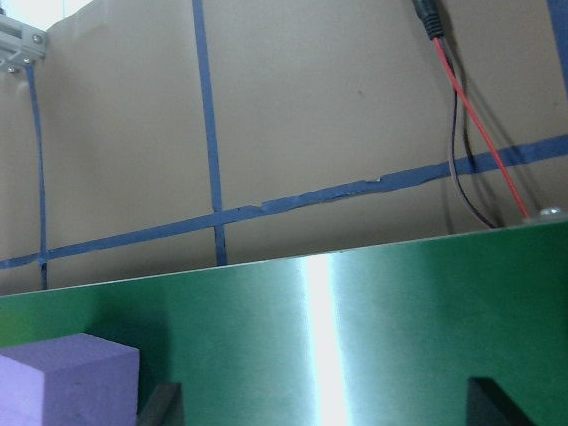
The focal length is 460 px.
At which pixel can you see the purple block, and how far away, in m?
[58, 393], 0.244 m

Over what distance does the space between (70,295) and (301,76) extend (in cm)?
22.7

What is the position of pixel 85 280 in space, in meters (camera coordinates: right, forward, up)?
(-0.190, 0.444, -0.065)

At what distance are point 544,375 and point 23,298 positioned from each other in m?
0.368

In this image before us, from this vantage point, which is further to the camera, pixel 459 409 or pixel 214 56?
pixel 214 56

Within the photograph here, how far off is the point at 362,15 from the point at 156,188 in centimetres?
21.4

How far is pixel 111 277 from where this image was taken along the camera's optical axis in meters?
0.421

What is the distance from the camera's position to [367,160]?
0.285 meters

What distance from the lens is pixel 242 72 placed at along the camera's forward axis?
1.141 feet

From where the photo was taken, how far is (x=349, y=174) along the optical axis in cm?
29.2

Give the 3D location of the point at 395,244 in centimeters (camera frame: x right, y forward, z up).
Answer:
(4.8, 20.0, -1.4)

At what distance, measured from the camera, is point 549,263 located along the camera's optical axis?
0.166 m

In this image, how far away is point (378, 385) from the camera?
20.0cm

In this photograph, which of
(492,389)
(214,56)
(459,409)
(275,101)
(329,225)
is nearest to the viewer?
(492,389)

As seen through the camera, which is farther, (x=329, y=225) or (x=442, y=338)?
(x=329, y=225)

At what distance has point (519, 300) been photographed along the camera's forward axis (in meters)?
0.171

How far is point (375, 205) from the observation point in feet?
0.920

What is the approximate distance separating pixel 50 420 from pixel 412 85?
271mm
